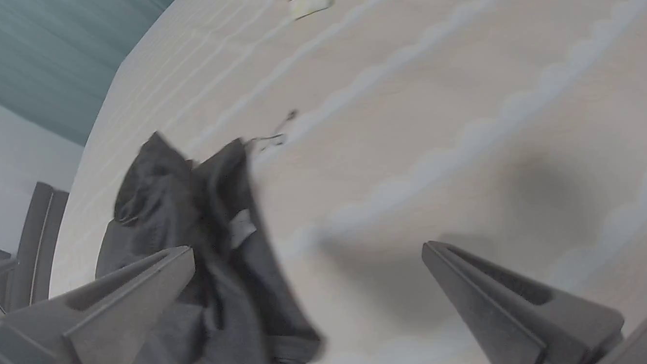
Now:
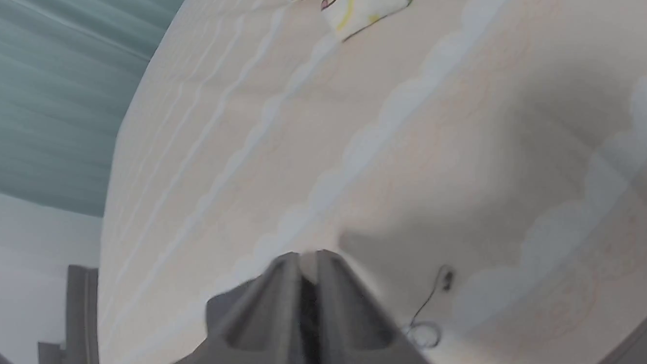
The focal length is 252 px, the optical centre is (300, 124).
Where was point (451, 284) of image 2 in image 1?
[294, 116]
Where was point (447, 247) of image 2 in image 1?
[297, 104]
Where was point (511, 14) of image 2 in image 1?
[363, 17]
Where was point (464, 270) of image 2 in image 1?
[300, 112]
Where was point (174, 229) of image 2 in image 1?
[166, 120]
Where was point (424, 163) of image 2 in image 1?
[301, 73]
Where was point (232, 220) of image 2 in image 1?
[209, 106]
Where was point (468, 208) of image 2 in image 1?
[309, 89]
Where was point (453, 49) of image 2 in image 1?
[332, 30]
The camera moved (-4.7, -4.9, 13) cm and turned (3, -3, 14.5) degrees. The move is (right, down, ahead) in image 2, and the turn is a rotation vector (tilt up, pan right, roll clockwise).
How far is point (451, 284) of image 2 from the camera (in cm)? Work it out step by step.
Same point in image 1: (294, 116)
Lens distortion: too large to triangulate
Depth ≈ 7.0 cm
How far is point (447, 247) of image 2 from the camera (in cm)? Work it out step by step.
Same point in image 1: (297, 104)
Lens distortion: too large to triangulate
Depth ≈ 7.6 cm
